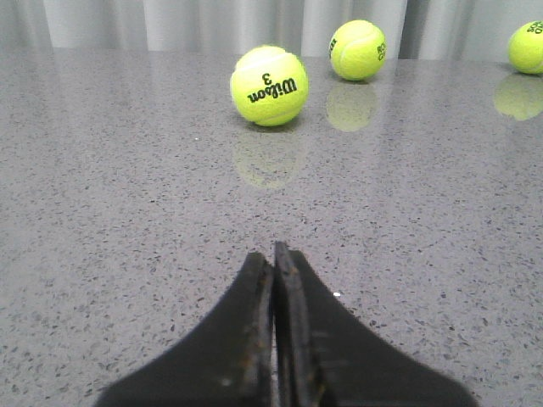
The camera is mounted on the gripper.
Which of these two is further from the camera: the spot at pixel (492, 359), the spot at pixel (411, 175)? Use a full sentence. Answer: Comparing the spot at pixel (411, 175) and the spot at pixel (492, 359), the more distant object is the spot at pixel (411, 175).
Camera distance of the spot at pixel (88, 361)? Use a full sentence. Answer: Seen from the camera, the spot at pixel (88, 361) lies at a depth of 16.3 centimeters.
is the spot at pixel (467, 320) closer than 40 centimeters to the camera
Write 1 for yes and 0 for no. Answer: 1
